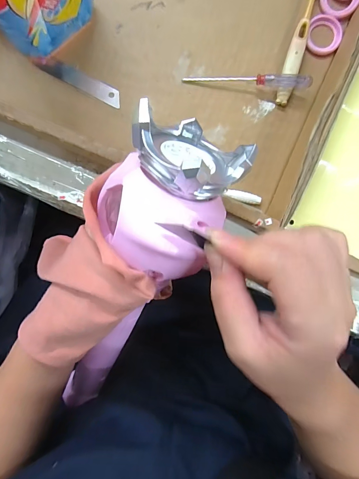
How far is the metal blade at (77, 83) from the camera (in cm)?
31.0
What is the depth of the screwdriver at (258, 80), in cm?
30.4
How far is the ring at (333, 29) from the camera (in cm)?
30.6
